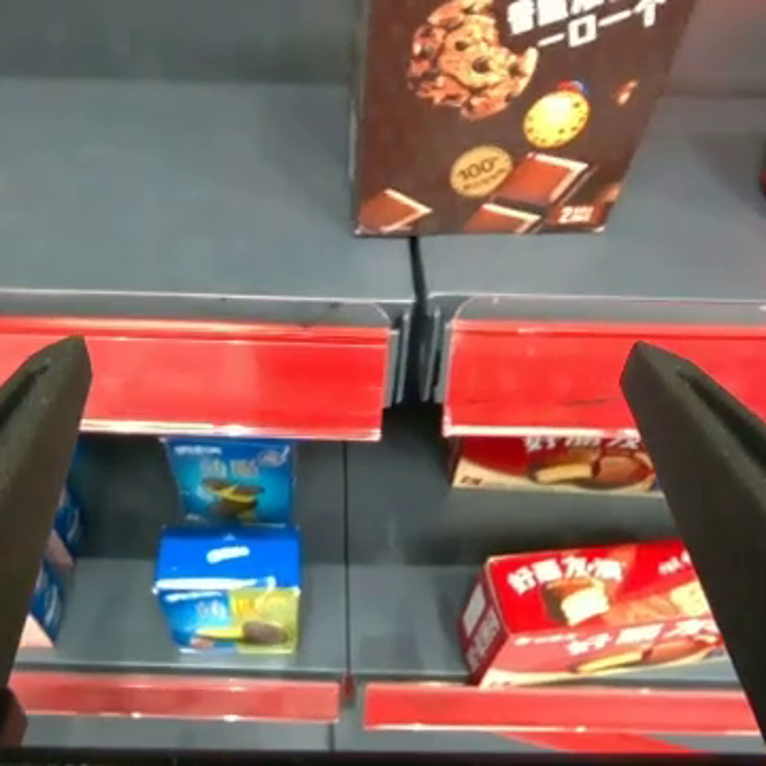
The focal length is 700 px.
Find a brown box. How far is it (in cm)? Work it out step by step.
Location: (511, 88)
Endpoints: (356, 118), (647, 118)
Size in pixels = 647 − 356 = 291 px
Physical size ≈ 9.1 cm
Depth = focal length × physical size / size in pixels = 700 × 9.1 / 291 = 21.9 cm
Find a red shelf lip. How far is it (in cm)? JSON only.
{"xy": [232, 379], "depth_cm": 23.5}
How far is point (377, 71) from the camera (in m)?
0.202
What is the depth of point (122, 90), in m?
0.313
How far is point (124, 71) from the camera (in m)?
0.323
